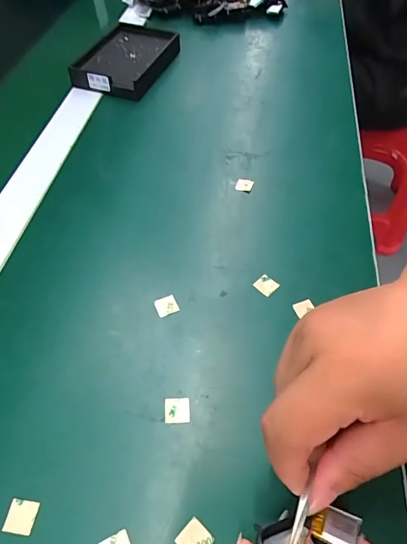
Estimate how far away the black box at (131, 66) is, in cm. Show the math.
Opposite edges: (74, 62), (172, 61)
True span ~ 12.5 cm
Span in the image = sqrt((172 - 74)**2 + (62 - 61)**2) = 98 px
Focal length ~ 390 px
Distance from the camera = focal length * true span / span in the image = 390 * 12.5 / 98 = 49.7 cm
